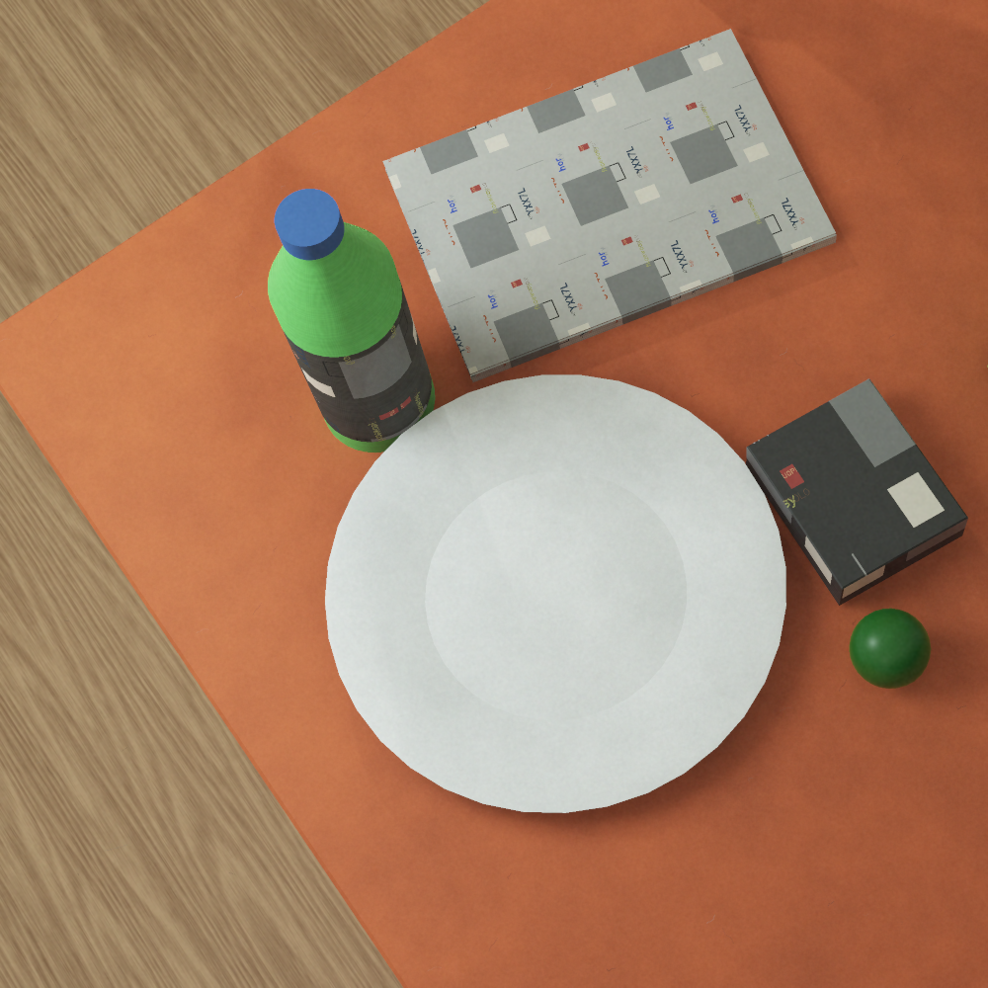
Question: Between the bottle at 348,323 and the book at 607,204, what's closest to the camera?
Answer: bottle

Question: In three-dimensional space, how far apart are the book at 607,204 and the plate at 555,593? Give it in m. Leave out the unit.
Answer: 0.229

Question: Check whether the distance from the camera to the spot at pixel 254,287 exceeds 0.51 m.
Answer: Yes.

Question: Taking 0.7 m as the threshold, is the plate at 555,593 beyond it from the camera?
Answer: Yes.

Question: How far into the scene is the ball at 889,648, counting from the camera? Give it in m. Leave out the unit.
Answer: 0.946

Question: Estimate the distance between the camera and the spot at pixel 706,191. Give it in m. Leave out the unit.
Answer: 1.084

